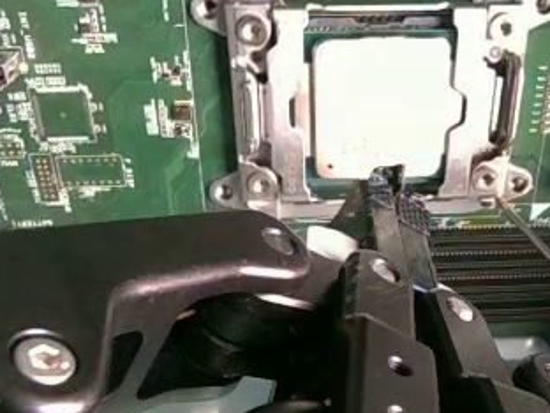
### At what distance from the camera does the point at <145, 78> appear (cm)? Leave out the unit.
20.8

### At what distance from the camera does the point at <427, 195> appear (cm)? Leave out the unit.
21.7

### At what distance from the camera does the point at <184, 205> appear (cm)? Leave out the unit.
22.6

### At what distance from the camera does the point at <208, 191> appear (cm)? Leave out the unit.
22.2

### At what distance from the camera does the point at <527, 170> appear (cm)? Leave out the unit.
21.8

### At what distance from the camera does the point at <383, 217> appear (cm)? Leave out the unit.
14.8

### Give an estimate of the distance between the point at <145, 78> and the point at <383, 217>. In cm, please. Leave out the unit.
9.3

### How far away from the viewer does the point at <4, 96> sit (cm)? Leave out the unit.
21.1

